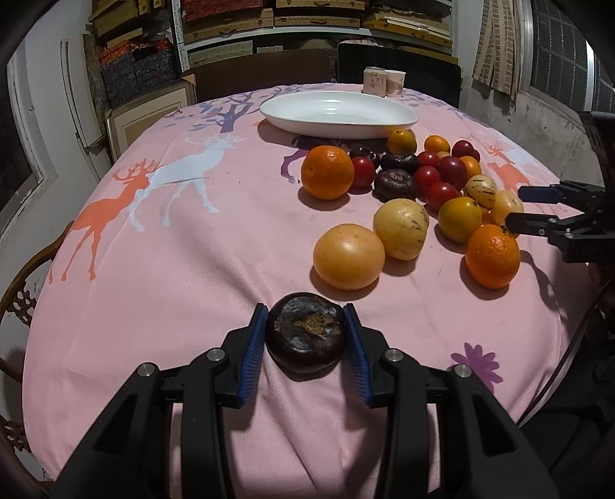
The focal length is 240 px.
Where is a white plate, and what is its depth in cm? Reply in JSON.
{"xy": [314, 113], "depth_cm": 37.8}
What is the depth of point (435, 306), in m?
0.127
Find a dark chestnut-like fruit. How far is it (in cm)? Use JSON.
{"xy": [306, 333], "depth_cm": 10.3}
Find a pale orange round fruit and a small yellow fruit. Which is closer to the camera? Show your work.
Pale orange round fruit: pixel (327, 170), depth ≈ 17.8 cm
Small yellow fruit: pixel (400, 222), depth ≈ 13.5 cm
Comparison: 13.5 < 17.8
Closer to the camera: small yellow fruit
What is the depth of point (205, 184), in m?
0.229
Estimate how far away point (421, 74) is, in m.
1.117
